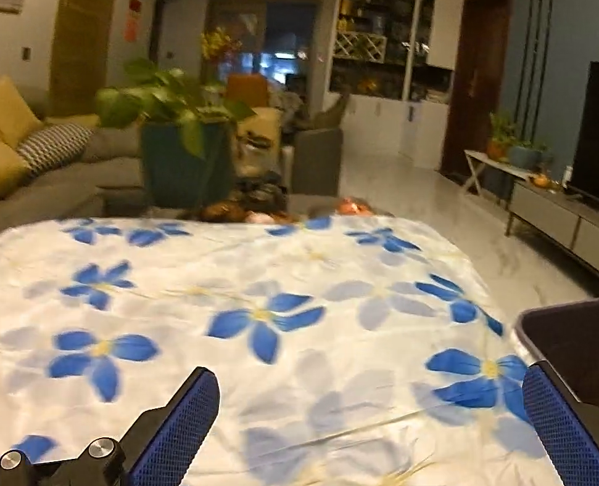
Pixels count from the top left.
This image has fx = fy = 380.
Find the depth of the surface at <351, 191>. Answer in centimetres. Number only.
300.7

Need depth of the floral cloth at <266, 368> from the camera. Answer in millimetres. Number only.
261

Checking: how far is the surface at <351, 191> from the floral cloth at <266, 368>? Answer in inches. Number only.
111.3

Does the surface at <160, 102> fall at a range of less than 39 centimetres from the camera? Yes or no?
no

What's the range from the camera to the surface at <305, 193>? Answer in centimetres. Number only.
214.6

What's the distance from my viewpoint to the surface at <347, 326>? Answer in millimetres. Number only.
291

